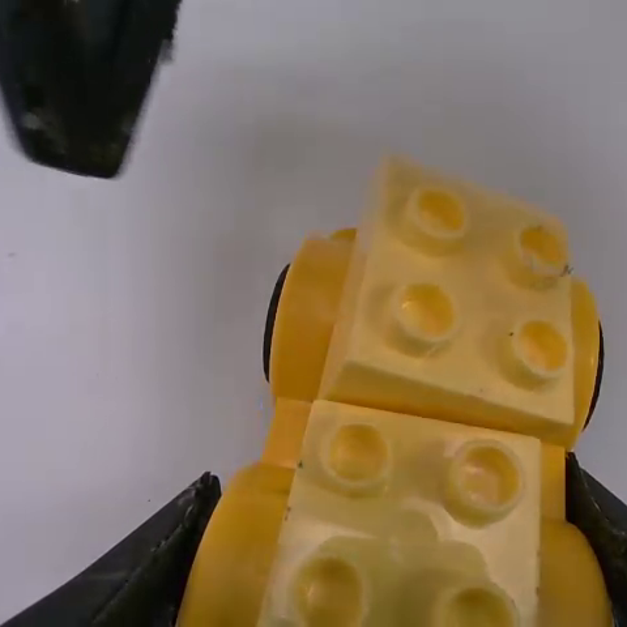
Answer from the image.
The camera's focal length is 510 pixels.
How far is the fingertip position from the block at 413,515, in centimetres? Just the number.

3.6

